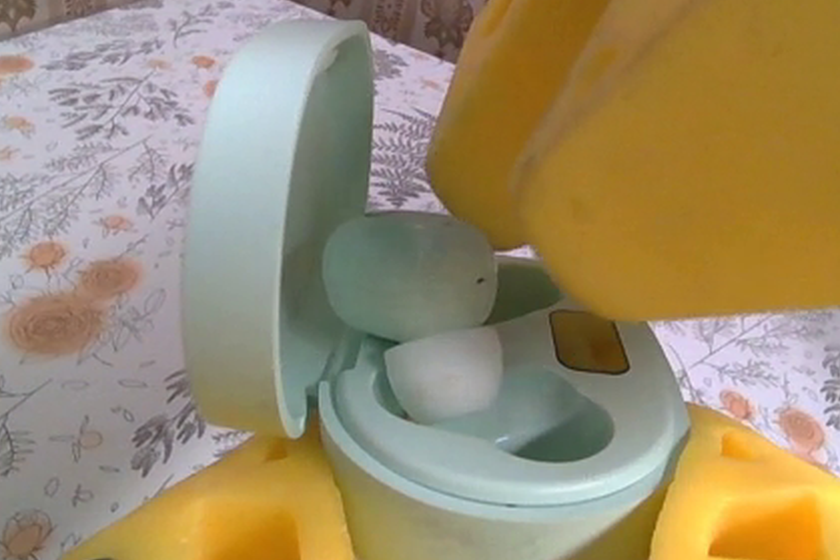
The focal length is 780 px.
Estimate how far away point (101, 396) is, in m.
0.360
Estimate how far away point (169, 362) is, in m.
0.386
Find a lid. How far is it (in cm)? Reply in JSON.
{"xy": [285, 155], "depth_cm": 6.2}
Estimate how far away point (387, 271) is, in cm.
8.2
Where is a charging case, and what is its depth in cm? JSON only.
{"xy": [508, 512], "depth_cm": 6.6}
